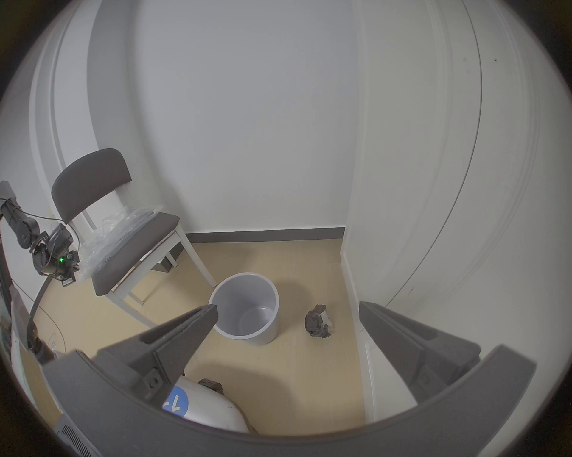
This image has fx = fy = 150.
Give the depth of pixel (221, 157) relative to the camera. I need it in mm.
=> Around 670 millimetres
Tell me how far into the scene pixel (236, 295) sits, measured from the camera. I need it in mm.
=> Around 545 millimetres
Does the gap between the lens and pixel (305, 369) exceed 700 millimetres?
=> Nope
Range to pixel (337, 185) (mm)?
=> Around 739 millimetres
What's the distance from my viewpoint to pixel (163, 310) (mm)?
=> Around 623 millimetres
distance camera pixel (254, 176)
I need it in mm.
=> Around 733 millimetres
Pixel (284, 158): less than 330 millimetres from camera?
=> Nope
